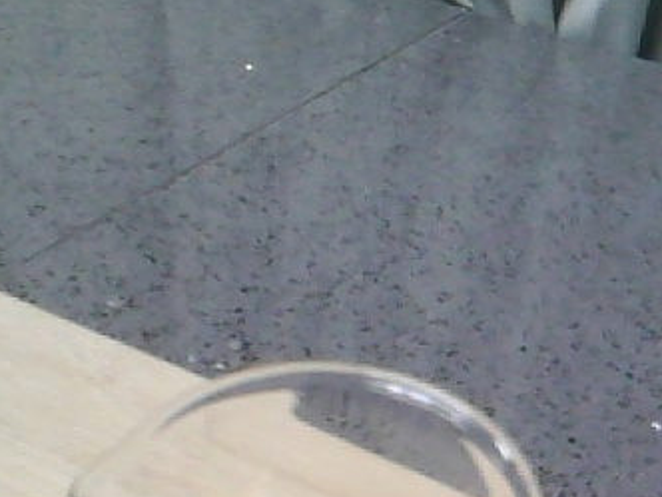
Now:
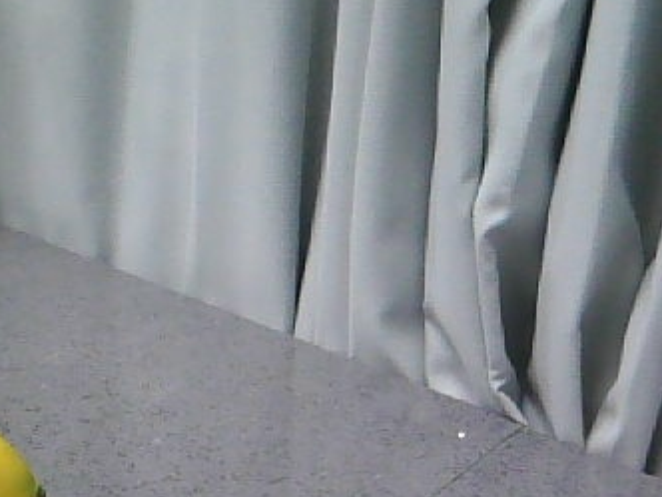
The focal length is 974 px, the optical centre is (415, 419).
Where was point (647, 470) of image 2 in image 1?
[642, 54]
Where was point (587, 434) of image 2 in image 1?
[558, 15]
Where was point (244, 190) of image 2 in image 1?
out of view
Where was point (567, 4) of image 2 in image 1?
out of view
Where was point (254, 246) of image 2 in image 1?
out of view
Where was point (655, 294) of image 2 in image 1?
out of view
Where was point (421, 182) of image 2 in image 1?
out of view
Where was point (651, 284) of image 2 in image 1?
out of view
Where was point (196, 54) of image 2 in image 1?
out of view
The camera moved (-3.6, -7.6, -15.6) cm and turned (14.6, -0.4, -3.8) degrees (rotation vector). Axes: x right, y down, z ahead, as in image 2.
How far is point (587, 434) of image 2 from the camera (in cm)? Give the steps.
Same point in image 1: (558, 15)
Lens distortion: small
Corrected for the turn = (558, 15) rotated by (-14.6, 0.4, 3.8) degrees = (572, 293)
Shift in y = 293 - 434 = -141 px
Pixels from centre = 293 - 419 = -126 px
Depth = (focal length * move down - pixels from centre * move ahead) / shift = (974 * (-7.6) - (-126) * (-15.6)) / (-141) = (-7402.4 - 1965.6) / (-141) = -9368 / (-141) = 66.4 cm
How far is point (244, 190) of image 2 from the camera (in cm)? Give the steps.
Same point in image 1: out of view, so can't triangulate
Depth by eye: about 73.2 cm
